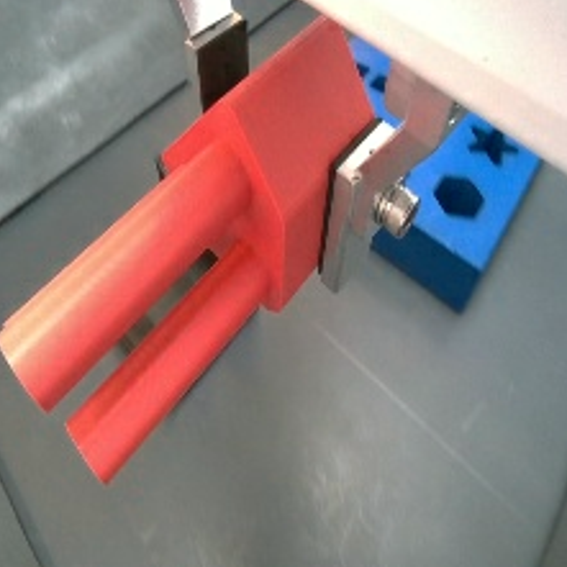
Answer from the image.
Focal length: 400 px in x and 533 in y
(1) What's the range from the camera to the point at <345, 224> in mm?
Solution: 115 millimetres
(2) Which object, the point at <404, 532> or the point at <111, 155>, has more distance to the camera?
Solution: The point at <111, 155>
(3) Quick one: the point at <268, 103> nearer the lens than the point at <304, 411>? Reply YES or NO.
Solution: YES
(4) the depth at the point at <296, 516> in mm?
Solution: 293 millimetres
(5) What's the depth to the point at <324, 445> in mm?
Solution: 316 millimetres
